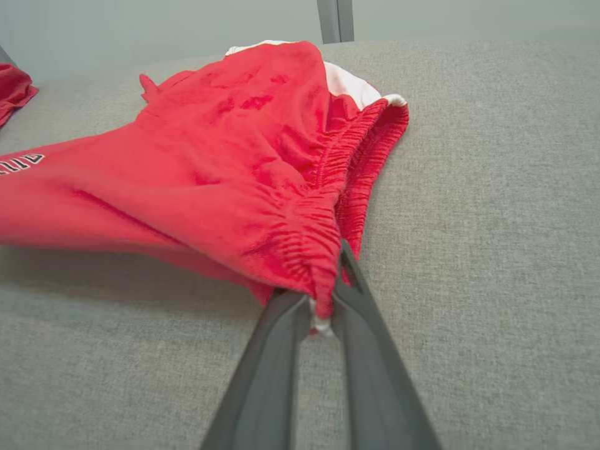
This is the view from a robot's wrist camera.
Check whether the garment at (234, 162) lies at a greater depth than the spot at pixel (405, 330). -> Yes.
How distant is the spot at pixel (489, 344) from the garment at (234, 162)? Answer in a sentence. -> That's roughly 6.2 inches.
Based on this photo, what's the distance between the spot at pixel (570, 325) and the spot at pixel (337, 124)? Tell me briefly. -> 6.6 inches or so.
